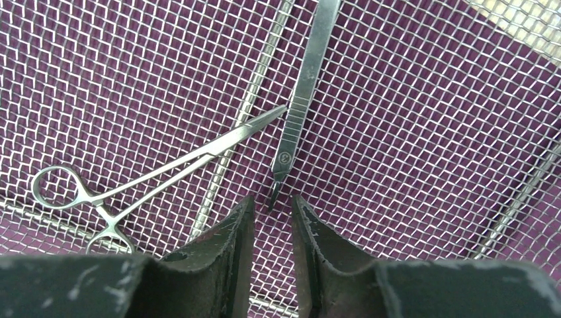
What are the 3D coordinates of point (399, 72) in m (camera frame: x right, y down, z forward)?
(0.056, -0.042, 0.135)

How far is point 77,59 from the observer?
137mm

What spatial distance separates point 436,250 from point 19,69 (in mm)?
240

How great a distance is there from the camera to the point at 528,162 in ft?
0.479

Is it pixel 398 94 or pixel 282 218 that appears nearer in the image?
pixel 398 94

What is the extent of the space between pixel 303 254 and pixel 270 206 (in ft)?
0.211

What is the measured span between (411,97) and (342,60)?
1.52 inches

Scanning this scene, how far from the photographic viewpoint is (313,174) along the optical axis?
152mm

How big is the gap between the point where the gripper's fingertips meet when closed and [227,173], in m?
0.029

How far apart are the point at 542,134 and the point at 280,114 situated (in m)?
0.131

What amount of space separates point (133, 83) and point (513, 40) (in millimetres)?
179

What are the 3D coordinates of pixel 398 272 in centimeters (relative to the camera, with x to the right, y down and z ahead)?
(1.3, 1.3, 3.3)

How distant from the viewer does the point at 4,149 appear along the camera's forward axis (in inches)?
5.93

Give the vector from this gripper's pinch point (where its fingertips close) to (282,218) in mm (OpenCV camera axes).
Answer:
(5, 12, 11)

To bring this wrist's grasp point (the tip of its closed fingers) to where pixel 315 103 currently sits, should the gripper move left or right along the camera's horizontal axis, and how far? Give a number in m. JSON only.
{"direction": "right", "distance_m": 0.021}

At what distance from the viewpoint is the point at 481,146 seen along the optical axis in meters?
0.143

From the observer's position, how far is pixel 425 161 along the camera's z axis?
0.146 m

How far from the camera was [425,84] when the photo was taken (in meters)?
0.135

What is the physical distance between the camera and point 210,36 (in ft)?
0.436

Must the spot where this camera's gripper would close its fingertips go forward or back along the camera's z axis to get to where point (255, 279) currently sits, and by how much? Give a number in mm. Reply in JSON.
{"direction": "forward", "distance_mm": 23}

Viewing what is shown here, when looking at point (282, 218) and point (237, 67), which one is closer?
point (237, 67)

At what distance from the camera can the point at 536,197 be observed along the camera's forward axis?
150 mm

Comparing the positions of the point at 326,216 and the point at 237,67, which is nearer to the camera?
the point at 237,67

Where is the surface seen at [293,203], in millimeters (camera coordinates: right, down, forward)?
(6, 21, 141)

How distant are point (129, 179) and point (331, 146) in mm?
110
